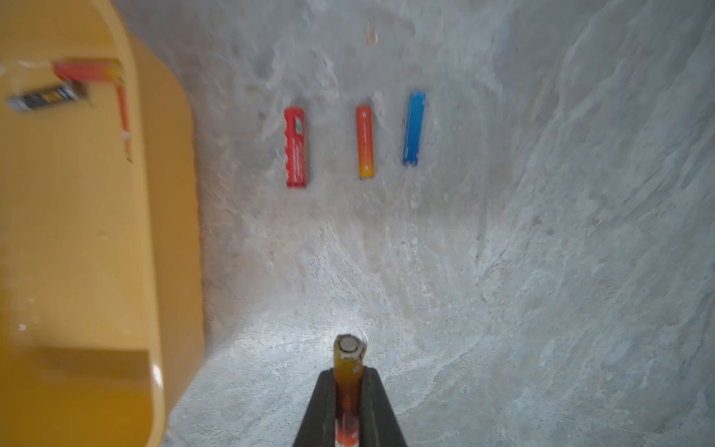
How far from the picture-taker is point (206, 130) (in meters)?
0.177

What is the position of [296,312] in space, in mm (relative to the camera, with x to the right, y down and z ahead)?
(-39, 55, 196)

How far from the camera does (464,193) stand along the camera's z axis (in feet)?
0.601

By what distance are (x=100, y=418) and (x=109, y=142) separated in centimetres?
18.2

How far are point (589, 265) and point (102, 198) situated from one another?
36.3 centimetres

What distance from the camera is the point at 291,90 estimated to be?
6.82 inches

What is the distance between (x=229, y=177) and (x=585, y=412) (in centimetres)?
33.3

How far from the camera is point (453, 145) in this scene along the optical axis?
0.178m

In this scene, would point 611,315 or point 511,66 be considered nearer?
point 511,66

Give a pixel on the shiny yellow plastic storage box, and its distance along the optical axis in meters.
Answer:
[77,232], 0.184 meters

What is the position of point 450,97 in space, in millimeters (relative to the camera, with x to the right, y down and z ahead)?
(73, -90, 174)

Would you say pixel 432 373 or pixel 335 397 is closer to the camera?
pixel 335 397

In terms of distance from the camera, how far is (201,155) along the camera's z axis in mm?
179

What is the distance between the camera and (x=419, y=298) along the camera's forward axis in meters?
0.194

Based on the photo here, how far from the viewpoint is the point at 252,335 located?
198mm

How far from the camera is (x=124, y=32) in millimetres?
107

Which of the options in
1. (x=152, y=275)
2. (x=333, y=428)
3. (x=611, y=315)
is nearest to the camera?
(x=333, y=428)

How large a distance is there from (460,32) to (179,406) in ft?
1.109
